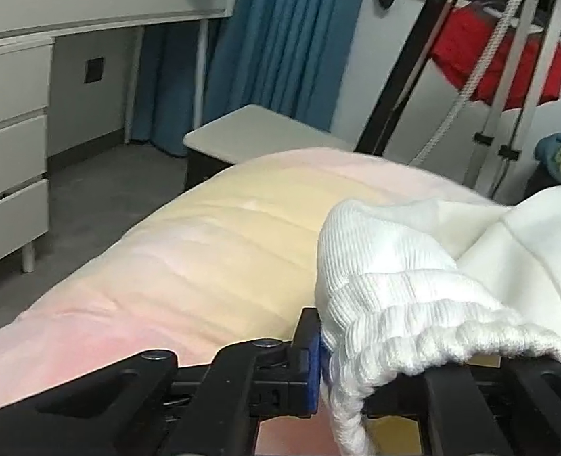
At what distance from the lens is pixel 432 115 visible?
1.63m

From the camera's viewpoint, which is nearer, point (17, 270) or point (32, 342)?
point (32, 342)

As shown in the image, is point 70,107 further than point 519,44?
Yes

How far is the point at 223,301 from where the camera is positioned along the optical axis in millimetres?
382

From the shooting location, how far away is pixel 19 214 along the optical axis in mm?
1169

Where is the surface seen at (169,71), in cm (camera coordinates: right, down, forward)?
(-46.5, -63.2, 197.6)

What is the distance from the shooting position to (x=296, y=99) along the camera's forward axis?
1.86m

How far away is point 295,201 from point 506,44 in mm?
995

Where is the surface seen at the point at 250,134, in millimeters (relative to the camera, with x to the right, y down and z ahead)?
(-82, -248, 1343)

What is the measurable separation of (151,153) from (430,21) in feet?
4.70

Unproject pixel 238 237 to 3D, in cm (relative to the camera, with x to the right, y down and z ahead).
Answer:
(-3.8, 0.8, 45.8)

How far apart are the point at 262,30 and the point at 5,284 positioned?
1.25m

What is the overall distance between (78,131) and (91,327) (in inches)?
66.63

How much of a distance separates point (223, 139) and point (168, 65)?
2.894ft

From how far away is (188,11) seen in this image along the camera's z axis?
150.8 centimetres

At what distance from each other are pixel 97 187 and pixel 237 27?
79.6 cm

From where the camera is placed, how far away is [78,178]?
1.80 metres

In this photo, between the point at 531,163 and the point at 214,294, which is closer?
the point at 214,294

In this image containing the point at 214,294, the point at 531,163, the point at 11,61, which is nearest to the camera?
the point at 214,294

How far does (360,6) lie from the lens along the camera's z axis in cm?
166.4

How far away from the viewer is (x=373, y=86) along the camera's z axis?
1.80 metres

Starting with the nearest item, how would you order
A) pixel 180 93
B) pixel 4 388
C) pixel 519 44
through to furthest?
pixel 4 388 < pixel 519 44 < pixel 180 93

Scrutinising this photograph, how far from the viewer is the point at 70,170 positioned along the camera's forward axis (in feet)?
6.00
